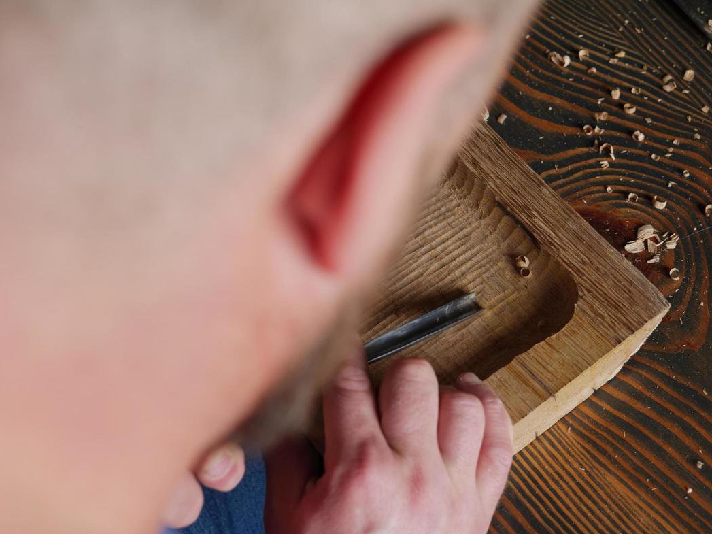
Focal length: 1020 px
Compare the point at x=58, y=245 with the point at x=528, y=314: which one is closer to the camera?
Closer: the point at x=58, y=245
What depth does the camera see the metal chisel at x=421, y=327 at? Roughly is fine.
Roughly 18 inches.
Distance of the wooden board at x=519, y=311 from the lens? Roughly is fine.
About 19 inches.
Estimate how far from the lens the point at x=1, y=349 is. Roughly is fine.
About 10 inches.
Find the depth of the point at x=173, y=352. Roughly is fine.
About 11 inches from the camera.
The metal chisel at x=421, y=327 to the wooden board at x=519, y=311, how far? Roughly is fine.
I get 2 inches.
